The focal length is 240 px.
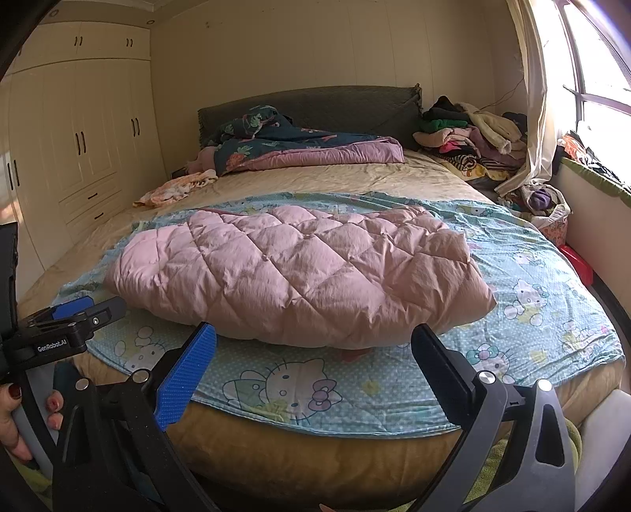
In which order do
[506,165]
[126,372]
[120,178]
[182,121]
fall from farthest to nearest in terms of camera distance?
[182,121] → [120,178] → [506,165] → [126,372]

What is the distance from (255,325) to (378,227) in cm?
21.7

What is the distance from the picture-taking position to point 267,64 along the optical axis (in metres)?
1.82

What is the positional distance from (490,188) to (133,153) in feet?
11.12

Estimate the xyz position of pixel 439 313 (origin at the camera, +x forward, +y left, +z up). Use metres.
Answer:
(0.204, -0.119, -0.053)

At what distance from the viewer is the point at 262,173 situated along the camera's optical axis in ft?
4.28

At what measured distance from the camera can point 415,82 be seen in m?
1.75

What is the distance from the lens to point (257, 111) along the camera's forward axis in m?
1.50

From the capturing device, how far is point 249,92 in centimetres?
197.3

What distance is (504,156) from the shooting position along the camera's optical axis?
124.7cm

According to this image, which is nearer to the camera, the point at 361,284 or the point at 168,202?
the point at 361,284

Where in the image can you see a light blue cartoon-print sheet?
(532, 299)

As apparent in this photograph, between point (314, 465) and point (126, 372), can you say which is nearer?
point (314, 465)

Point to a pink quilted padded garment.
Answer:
(299, 275)

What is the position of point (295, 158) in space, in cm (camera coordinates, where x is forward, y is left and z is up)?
(135.0, 11.0, 59.4)

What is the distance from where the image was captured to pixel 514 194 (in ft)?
3.93

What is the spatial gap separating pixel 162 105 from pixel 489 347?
10.975 ft

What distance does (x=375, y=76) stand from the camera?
179.4 cm

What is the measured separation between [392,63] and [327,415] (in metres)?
2.65
